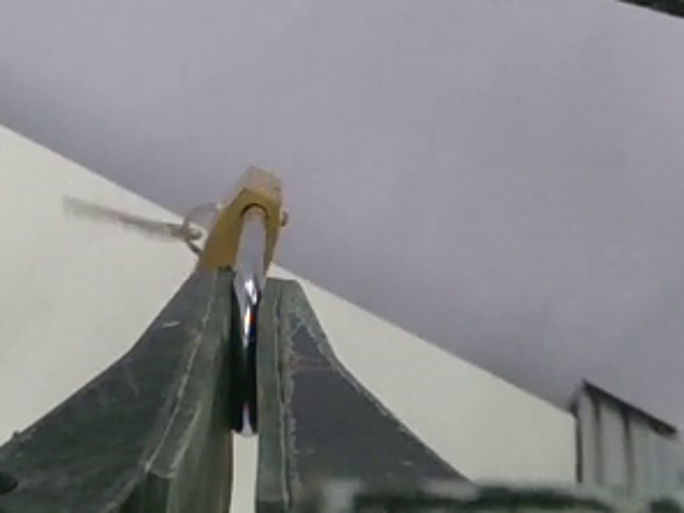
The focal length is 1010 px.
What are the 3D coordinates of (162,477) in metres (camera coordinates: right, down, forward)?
(-0.013, 0.016, 0.075)

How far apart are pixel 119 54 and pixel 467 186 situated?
1.092ft

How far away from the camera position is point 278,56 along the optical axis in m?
0.859

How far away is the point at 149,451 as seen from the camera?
8.3cm

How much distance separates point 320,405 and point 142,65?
2.737 feet

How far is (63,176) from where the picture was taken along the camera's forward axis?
852 millimetres

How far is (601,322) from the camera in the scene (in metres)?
0.906

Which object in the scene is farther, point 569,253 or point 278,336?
point 569,253

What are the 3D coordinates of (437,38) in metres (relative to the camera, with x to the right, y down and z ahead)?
(0.078, -0.181, 0.825)

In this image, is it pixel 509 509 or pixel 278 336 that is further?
pixel 278 336

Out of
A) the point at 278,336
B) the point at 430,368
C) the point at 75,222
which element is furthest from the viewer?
the point at 430,368

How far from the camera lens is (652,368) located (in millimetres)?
916

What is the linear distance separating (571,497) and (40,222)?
79.4 centimetres

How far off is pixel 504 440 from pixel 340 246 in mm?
226

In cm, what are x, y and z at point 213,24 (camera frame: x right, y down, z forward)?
(-11.3, -20.3, 85.8)

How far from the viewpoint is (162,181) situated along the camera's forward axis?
3.058ft

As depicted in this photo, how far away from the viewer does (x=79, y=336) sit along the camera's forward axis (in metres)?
0.701

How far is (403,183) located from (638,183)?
0.646 ft

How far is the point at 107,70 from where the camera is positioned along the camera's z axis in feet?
2.939

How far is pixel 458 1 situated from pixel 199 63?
23.4 centimetres

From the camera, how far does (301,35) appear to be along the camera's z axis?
0.846m

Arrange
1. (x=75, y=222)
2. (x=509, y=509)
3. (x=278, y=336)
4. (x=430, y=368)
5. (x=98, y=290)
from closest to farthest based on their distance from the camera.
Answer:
(x=509, y=509)
(x=278, y=336)
(x=98, y=290)
(x=75, y=222)
(x=430, y=368)

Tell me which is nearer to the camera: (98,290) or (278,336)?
(278,336)
